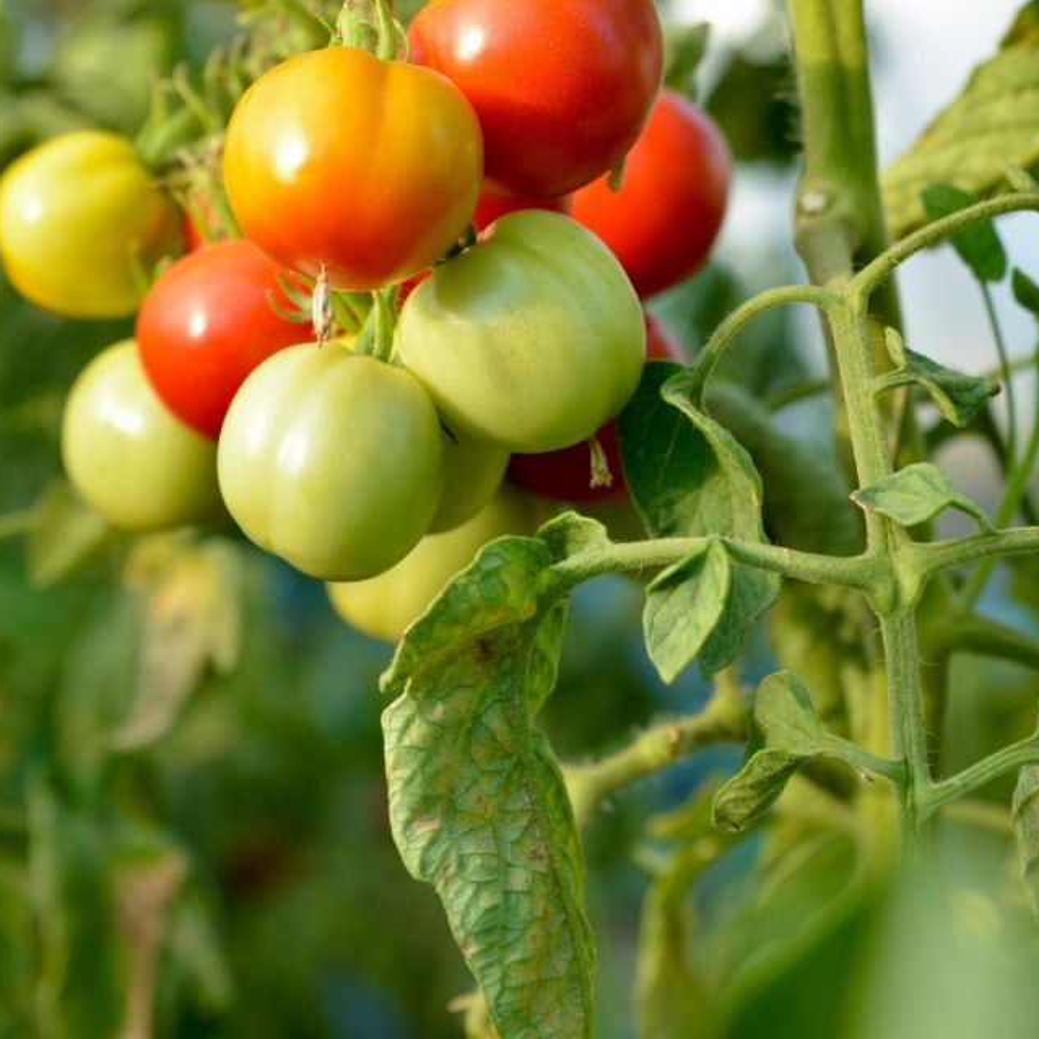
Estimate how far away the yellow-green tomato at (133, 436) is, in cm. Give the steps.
Endpoints: (89, 363), (212, 520)
True size: about 6.0 cm
Size in pixels = sqrt((212 - 89)^2 + (520 - 363)^2) = 199 px
Focal length: about 1670 px
Distance from the camera = focal length * true size / size in pixels = 1670 * 6.0 / 199 = 50.4 cm
